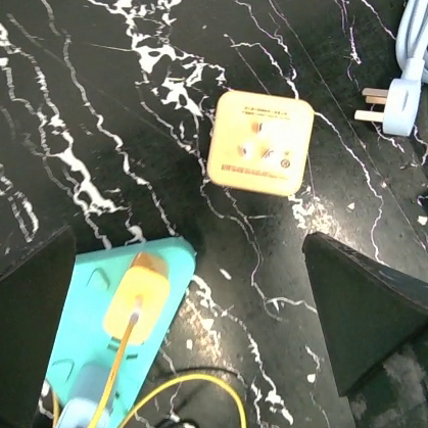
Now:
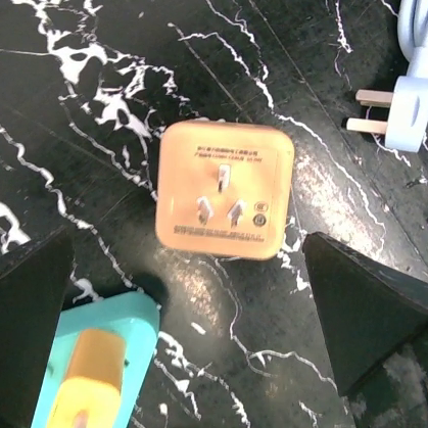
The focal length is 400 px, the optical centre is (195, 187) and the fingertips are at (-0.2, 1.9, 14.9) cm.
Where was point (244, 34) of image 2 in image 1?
[280, 45]
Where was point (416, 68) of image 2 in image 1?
[407, 73]
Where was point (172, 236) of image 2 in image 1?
[219, 172]
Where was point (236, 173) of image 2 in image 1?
[271, 127]
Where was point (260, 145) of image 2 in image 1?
[290, 109]
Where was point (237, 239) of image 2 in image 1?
[268, 177]
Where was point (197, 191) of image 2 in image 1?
[241, 139]
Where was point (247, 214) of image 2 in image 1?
[276, 158]
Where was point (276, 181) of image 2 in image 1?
[299, 135]
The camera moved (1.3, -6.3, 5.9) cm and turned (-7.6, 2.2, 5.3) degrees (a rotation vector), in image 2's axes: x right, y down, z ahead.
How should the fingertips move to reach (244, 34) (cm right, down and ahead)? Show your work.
Match in image 1: (280, 45)
Lens distortion: small
Corrected for the turn = (280, 45) rotated by (7.6, -2.2, -5.3) degrees = (252, -24)
Shift in y = -24 - 34 = -58 px
Pixels from centre = -24 - 187 = -211 px
Depth = (focal length · move down - pixels from centre · move ahead) / shift = (400 · (-6.3) - (-211) · 5.9) / (-58) = (-2520 - (-1244.9)) / (-58) = -1275.1 / (-58) = 22.0 cm
Right of the camera = (x - centre x) · depth / focal length = (244 - 195) · 22.0 / 400 = 2.7 cm
Down from the camera = (y - centre y) · depth / focal length = (34 - 187) · 22.0 / 400 = -8.4 cm
From the fingertips = (right, down, depth) - fingertips = (2.7, -8.4, 22.0) - (-0.2, 1.9, 14.9) = (2.9, -10.3, 7.1) cm
If I closed now, would that point be between the fingertips? no
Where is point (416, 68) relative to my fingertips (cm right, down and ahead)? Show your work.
Match in image 1: (407, 73)
Lens distortion: small
Corrected for the turn = (407, 73) rotated by (7.6, -2.2, -5.3) degrees = (384, -4)
Shift in y = -4 - 68 = -72 px
Pixels from centre = -4 - 187 = -191 px
Depth = (focal length · move down - pixels from centre · move ahead) / shift = (400 · (-6.3) - (-191) · 5.9) / (-72) = (-2520 - (-1126.9)) / (-72) = -1393.1 / (-72) = 19.3 cm
Right of the camera = (x - centre x) · depth / focal length = (416 - 195) · 19.3 / 400 = 10.7 cm
Down from the camera = (y - centre y) · depth / focal length = (68 - 187) · 19.3 / 400 = -5.7 cm
From the fingertips = (right, down, depth) - fingertips = (10.7, -5.7, 19.3) - (-0.2, 1.9, 14.9) = (10.9, -7.6, 4.4) cm
If I closed now, would that point be between the fingertips? no
